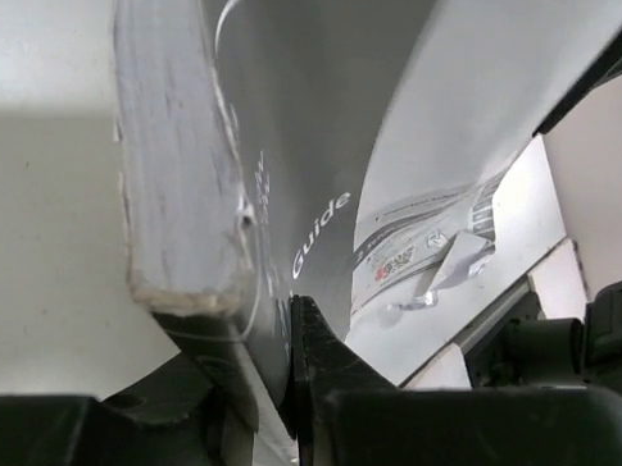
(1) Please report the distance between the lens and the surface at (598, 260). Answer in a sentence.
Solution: In this image, the depth of the surface at (598, 260) is roughly 0.716 metres.
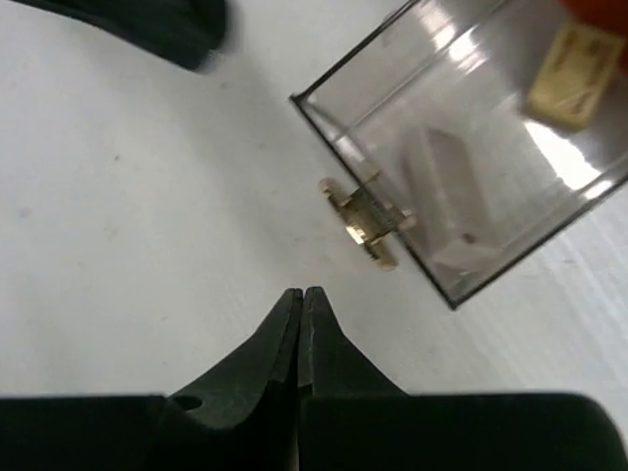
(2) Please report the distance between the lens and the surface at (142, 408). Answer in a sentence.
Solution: In this image, the depth of the surface at (142, 408) is roughly 0.034 metres.
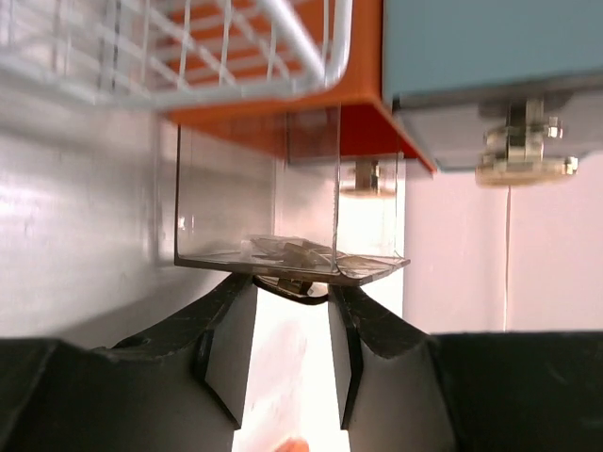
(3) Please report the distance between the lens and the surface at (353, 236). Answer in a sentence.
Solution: In this image, the depth of the surface at (353, 236) is roughly 0.332 metres.
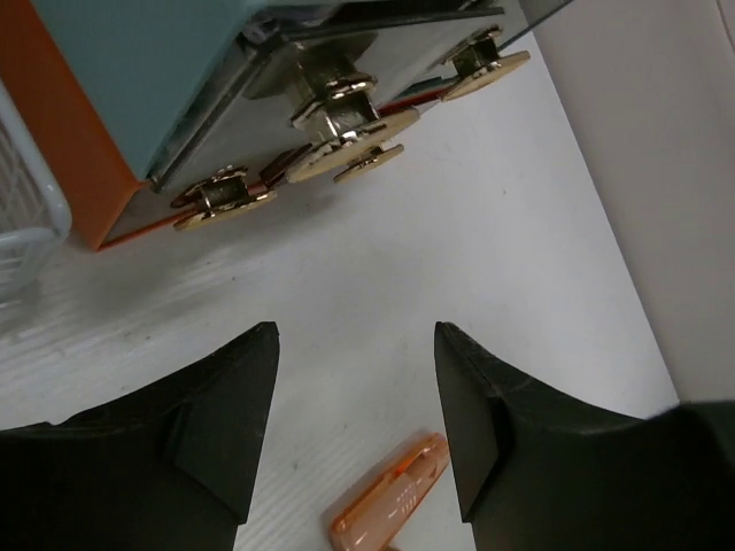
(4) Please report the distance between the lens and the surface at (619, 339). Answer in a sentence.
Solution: In this image, the depth of the surface at (619, 339) is roughly 0.450 metres.
